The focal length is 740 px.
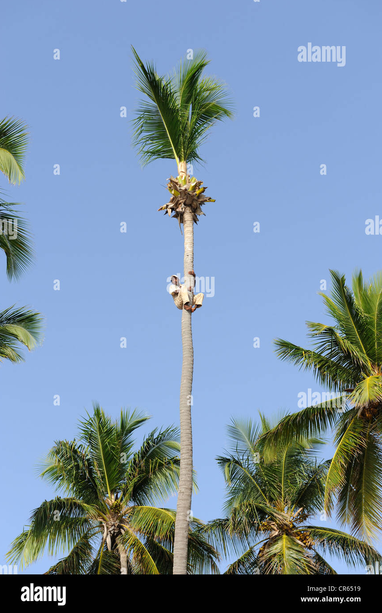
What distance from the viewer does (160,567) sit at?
2063 cm

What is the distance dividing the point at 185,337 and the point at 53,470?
7.54 meters

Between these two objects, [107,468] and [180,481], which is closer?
[180,481]

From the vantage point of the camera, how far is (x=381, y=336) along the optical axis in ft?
66.8

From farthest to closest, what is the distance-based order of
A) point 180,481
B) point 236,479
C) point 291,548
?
1. point 236,479
2. point 291,548
3. point 180,481

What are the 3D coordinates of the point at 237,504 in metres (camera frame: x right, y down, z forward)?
(1.46, 6.16, 23.13)

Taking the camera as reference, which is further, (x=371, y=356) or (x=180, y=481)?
(x=371, y=356)

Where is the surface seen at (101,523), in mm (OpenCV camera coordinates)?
(-2565, 6201, 21237)

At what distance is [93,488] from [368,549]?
26.2 feet

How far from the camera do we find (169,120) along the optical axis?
64.8ft

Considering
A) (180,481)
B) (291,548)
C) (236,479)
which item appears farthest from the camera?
(236,479)

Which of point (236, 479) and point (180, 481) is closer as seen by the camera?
point (180, 481)

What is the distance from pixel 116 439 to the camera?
22.2m

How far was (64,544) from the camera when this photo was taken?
68.0 ft

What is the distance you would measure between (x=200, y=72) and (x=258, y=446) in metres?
11.6

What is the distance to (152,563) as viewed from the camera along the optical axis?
19410mm

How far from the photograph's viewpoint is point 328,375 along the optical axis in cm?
2055

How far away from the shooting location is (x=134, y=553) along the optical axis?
1982 centimetres

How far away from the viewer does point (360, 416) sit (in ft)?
64.4

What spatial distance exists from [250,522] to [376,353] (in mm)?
6278

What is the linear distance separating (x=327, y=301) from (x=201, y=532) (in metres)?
7.67

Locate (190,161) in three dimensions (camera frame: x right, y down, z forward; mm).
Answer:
(-18, -3883, 19873)

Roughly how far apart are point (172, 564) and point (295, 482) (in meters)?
4.53
